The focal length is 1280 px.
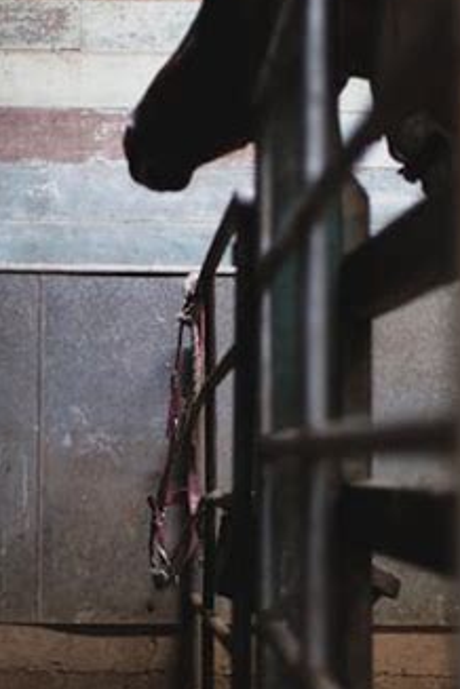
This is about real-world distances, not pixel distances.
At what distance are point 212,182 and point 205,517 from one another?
1451mm

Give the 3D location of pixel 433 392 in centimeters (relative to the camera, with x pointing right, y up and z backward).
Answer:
(68, -16, -432)

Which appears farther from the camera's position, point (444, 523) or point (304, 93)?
point (304, 93)

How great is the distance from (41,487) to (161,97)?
191 cm

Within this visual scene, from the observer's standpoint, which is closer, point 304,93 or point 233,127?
point 304,93

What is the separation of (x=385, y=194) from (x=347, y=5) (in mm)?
1793

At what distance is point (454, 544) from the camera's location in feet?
4.46

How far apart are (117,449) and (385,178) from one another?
1316 millimetres

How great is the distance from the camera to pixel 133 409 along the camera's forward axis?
14.2 feet

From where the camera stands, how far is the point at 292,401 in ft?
7.10

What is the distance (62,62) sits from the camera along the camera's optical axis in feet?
14.6

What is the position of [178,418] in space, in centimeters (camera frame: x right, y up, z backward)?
(-16, -23, -389)

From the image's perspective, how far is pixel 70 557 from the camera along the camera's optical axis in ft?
14.0

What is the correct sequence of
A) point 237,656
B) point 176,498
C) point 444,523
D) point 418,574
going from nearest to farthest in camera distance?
point 444,523
point 237,656
point 176,498
point 418,574

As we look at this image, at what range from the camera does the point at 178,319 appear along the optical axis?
13.1 ft

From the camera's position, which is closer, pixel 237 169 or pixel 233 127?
pixel 233 127

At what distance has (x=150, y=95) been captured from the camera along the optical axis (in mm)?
2771

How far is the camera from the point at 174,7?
14.8 feet

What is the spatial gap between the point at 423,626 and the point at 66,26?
7.81ft

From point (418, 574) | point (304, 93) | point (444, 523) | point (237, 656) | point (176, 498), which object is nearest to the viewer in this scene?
point (444, 523)

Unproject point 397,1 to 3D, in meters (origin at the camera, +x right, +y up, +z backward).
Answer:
(0.34, 0.71, -2.69)

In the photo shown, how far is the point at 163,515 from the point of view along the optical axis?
4123 millimetres

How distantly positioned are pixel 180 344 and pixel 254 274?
1.45 m
